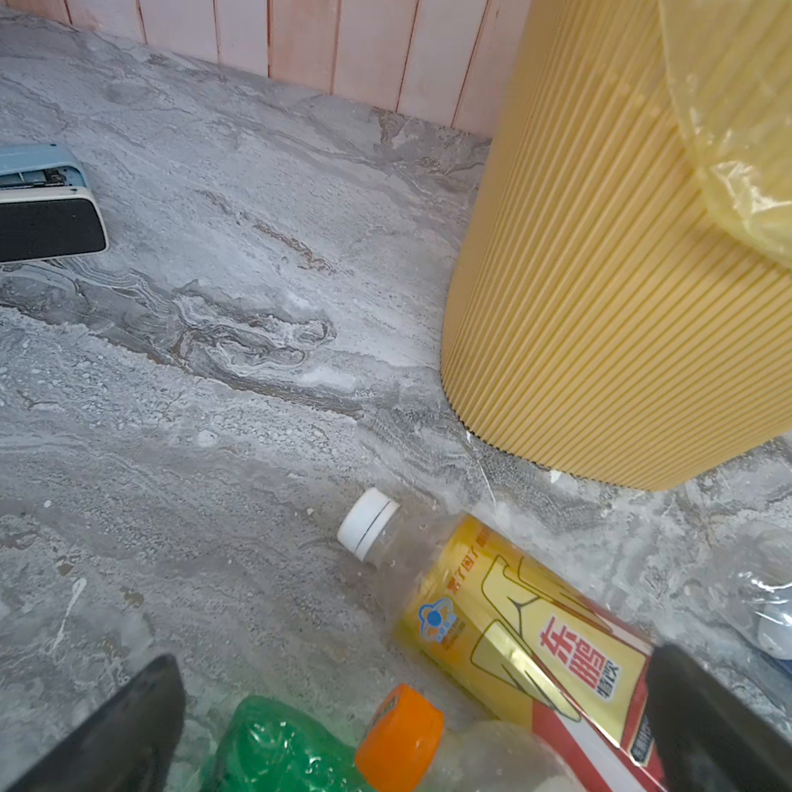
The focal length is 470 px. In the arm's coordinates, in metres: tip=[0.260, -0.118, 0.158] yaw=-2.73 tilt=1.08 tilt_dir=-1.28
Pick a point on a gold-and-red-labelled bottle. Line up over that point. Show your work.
Gold-and-red-labelled bottle: pixel (528, 630)
Where the gripper would land: (334, 721)
Gap right in the picture ≈ 0.068 m
Gap up in the picture ≈ 0.026 m
Picture right, in the arm's axes = (cos(yaw), sin(yaw)) = (cos(-2.73), sin(-2.73)) = (-0.916, -0.400)
Picture up, in the arm's axes = (-sin(yaw), cos(yaw)) = (0.400, -0.916)
Move = gap right * picture right + gap up * picture up = 0.068 * (-0.916, -0.400) + 0.026 * (0.400, -0.916) = (-0.052, -0.051) m
Target = tip + move = (0.260, -0.118) + (-0.052, -0.051) = (0.208, -0.169) m
Length of the move = sqrt((-0.052)^2 + (-0.051)^2) = 0.073 m
Lined up already (within 0.02 m)? 0.073 >= 0.02, so no
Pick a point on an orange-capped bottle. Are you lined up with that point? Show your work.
Orange-capped bottle: pixel (402, 742)
Where the gripper would land: (334, 721)
Gap right in the picture ≈ 0.015 m
Gap up in the picture ≈ -0.009 m
Picture right, in the arm's axes = (cos(yaw), sin(yaw)) = (cos(-2.73), sin(-2.73)) = (-0.916, -0.400)
Picture up, in the arm's axes = (-sin(yaw), cos(yaw)) = (0.400, -0.916)
Move = gap right * picture right + gap up * picture up = 0.015 * (-0.916, -0.400) + (-0.009) * (0.400, -0.916) = (-0.017, 0.002) m
Target = tip + move = (0.260, -0.118) + (-0.017, 0.002) = (0.243, -0.116) m
Length of the move = sqrt((-0.017)^2 + 0.002^2) = 0.017 m
Lined up (within 0.02 m)? 0.017 < 0.02, so yes
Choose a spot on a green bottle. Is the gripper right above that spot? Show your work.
Green bottle: pixel (279, 760)
Where the gripper would land: (334, 721)
Gap right in the picture ≈ -0.023 m
Gap up in the picture ≈ -0.013 m
Picture right, in the arm's axes = (cos(yaw), sin(yaw)) = (cos(-2.73), sin(-2.73)) = (-0.916, -0.400)
Picture up, in the arm's axes = (-sin(yaw), cos(yaw)) = (0.400, -0.916)
Move = gap right * picture right + gap up * picture up = -0.023 * (-0.916, -0.400) + (-0.013) * (0.400, -0.916) = (0.016, 0.021) m
Target = tip + move = (0.260, -0.118) + (0.016, 0.021) = (0.276, -0.097) m
Length of the move = sqrt(0.016^2 + 0.021^2) = 0.026 m
Lined up (within 0.02 m)? 0.026 >= 0.02, so no
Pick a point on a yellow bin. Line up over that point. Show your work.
Yellow bin: pixel (629, 301)
Where the gripper would land: (334, 721)
Gap right in the picture ≈ 0.091 m
Gap up in the picture ≈ 0.127 m
Picture right, in the arm's axes = (cos(yaw), sin(yaw)) = (cos(-2.73), sin(-2.73)) = (-0.916, -0.400)
Picture up, in the arm's axes = (-sin(yaw), cos(yaw)) = (0.400, -0.916)
Move = gap right * picture right + gap up * picture up = 0.091 * (-0.916, -0.400) + 0.127 * (0.400, -0.916) = (-0.033, -0.153) m
Target = tip + move = (0.260, -0.118) + (-0.033, -0.153) = (0.227, -0.271) m
Length of the move = sqrt((-0.033)^2 + (-0.153)^2) = 0.157 m
Lined up already (within 0.02 m)? 0.157 >= 0.02, so no
